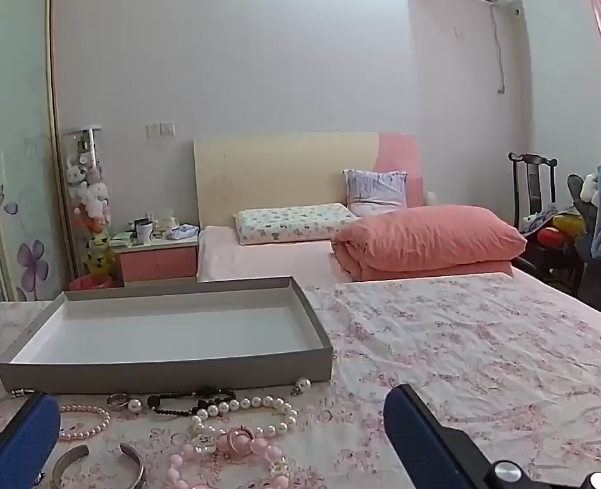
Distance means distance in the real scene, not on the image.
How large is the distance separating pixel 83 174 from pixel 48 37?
3.360 ft

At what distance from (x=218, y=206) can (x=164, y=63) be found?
0.987m

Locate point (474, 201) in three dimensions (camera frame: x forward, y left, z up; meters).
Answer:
(2.831, -1.368, 0.353)

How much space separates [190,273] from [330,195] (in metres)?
1.000

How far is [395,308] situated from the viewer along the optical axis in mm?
508

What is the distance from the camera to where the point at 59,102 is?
80.68 inches

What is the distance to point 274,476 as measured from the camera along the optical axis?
0.748 feet

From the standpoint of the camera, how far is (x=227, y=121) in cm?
233.5

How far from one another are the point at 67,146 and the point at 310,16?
176.5 centimetres

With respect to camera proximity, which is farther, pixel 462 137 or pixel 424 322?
pixel 462 137

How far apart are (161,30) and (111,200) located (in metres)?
1.165

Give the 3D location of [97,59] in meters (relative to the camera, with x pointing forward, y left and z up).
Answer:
(2.056, 1.224, 1.224)

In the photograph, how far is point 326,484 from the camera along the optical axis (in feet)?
0.732

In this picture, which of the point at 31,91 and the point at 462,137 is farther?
the point at 462,137

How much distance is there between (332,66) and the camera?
2401mm

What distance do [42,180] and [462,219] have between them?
216.4 cm

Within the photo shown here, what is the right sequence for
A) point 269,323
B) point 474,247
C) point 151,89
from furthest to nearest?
point 151,89 > point 474,247 > point 269,323

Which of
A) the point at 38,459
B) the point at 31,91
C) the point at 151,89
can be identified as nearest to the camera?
the point at 38,459

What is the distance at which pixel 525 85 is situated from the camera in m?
2.706

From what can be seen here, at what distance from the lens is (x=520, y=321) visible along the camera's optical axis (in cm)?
45.8

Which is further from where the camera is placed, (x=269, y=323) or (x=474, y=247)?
(x=474, y=247)

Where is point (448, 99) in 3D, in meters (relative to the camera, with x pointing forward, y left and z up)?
(2.622, -1.136, 1.068)

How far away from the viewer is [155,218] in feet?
7.675
